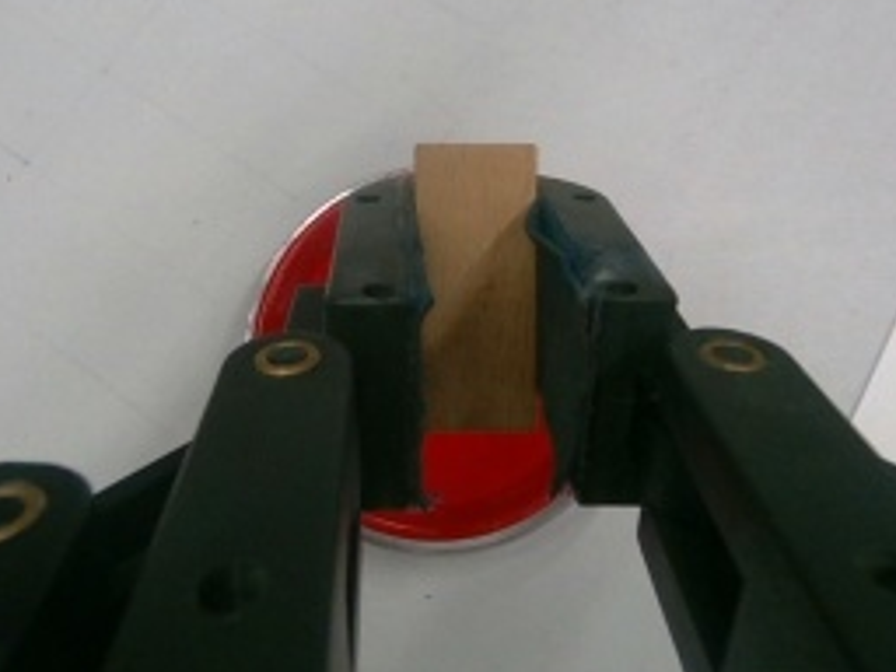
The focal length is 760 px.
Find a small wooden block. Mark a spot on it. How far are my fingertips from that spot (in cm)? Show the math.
Where the fingertips would meet: pixel (464, 261), depth ≈ 10.8 cm
Small wooden block: pixel (474, 180), depth ≈ 10.2 cm
Forward = object depth − fingertip depth = 10.2 − 10.8 = -0.6 cm
Right of the fingertips ≈ 0.1 cm
Down from the fingertips ≈ -1.1 cm
Straight-line distance = √(forward² + right² + down²) = √((-0.6)² + 0.1² + (-1.1)²) = 1.3 cm
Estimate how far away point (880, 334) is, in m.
0.165
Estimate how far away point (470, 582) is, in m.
0.158
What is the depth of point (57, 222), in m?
0.183
